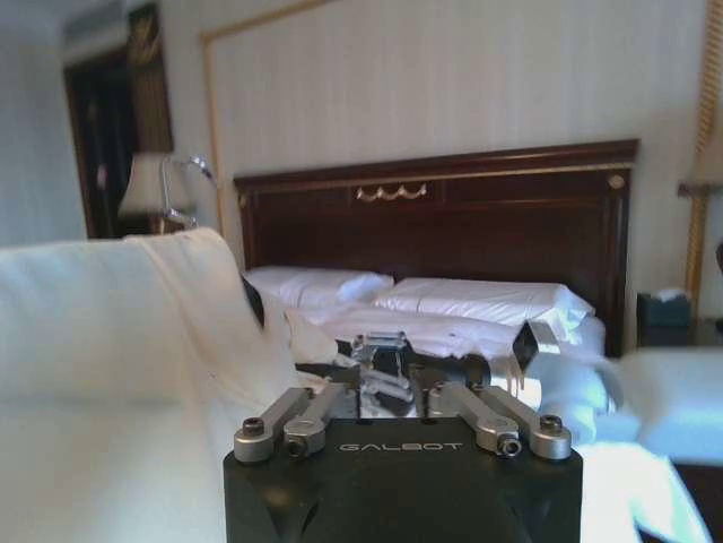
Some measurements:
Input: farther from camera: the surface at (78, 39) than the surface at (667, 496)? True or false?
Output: true
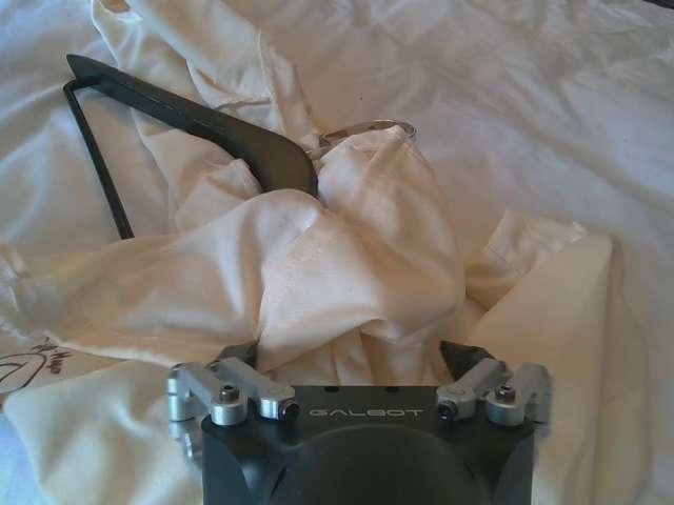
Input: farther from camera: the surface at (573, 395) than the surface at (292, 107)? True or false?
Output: false
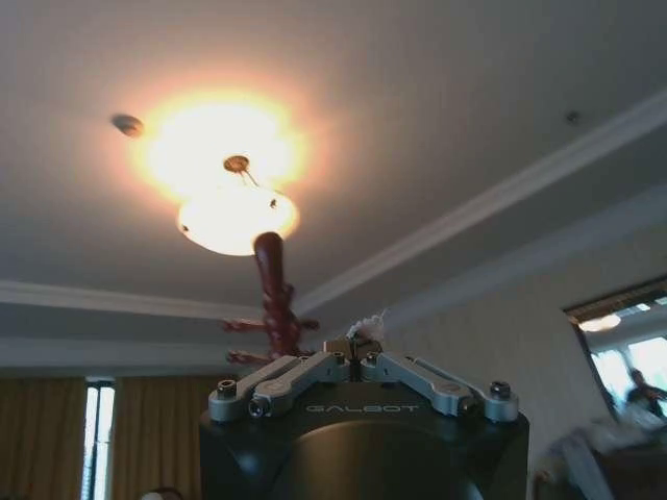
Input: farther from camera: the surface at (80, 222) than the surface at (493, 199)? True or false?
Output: false
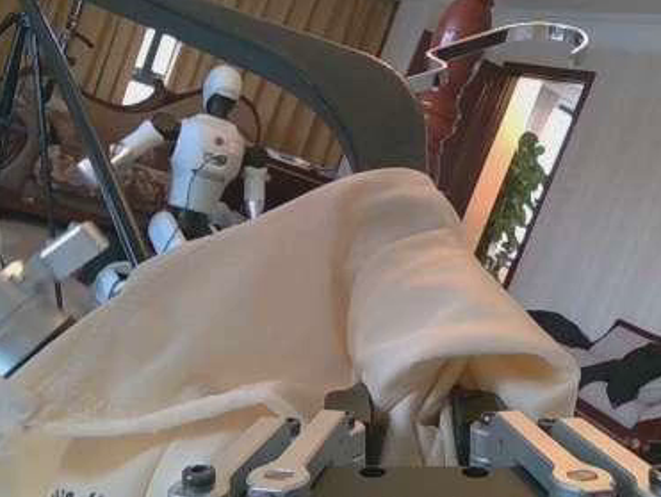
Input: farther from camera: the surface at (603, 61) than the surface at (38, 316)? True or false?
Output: true
